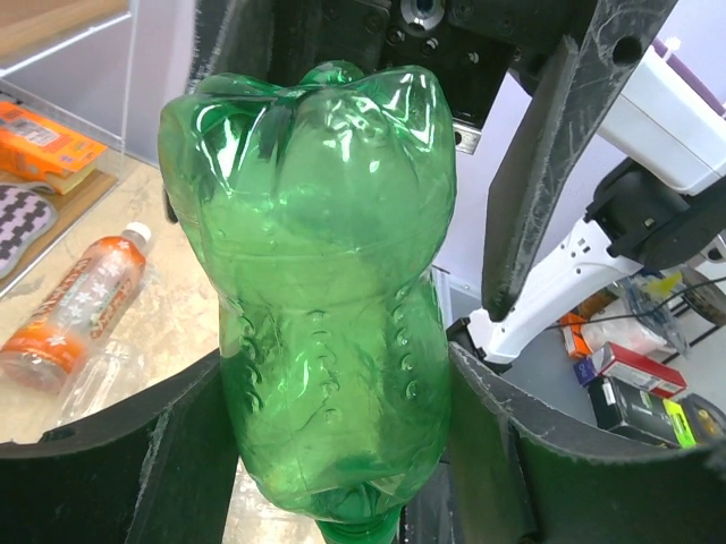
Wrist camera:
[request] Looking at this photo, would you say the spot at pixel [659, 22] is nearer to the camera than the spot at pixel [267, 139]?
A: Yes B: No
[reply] B
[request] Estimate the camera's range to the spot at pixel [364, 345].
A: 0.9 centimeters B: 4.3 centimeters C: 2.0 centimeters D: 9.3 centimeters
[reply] D
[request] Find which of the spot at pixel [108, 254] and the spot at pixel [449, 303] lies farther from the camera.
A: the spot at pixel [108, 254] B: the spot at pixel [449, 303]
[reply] B
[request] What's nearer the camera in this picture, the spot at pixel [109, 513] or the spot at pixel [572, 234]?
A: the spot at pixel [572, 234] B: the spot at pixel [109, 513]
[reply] B
